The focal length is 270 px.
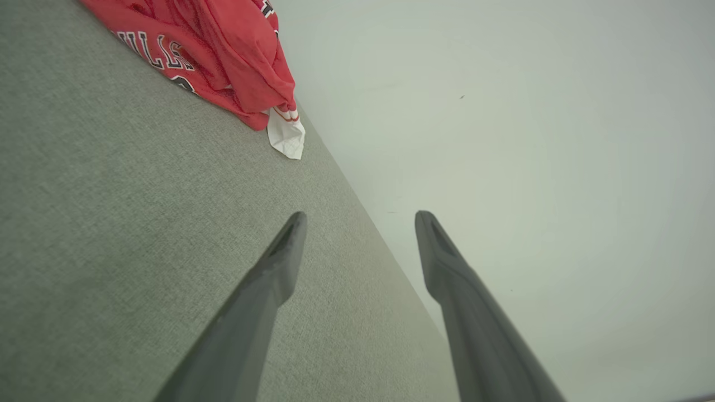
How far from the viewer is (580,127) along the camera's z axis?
1.784 ft

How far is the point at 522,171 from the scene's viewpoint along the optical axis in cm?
60.2

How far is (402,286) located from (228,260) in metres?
0.373

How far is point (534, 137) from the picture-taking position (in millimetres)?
563

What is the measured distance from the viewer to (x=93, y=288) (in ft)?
0.402

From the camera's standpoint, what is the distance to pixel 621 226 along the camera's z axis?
2.120 ft

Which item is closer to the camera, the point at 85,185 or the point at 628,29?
the point at 85,185

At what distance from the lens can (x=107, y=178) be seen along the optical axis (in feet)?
0.462

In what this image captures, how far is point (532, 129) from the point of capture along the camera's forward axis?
0.556 m

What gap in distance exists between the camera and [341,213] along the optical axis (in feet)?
1.202

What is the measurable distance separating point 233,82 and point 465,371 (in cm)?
24.1

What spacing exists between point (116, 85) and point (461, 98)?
1.770ft

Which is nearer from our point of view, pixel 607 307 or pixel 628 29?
pixel 628 29

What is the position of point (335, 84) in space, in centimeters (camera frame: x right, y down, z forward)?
(-4.7, -26.0, 53.9)

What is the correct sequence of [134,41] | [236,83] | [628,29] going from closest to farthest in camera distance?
[134,41], [236,83], [628,29]

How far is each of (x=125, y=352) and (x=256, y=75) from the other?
19.8cm

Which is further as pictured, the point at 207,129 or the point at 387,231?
the point at 387,231

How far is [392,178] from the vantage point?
634mm

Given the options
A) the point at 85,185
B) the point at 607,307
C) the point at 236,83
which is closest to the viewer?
the point at 85,185

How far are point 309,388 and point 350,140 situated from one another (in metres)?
0.488

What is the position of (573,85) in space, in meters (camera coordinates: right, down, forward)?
(0.415, -0.249, 0.507)

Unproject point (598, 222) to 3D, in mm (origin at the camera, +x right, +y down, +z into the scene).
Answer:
(589, 21, 647)

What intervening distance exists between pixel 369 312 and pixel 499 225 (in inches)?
19.38
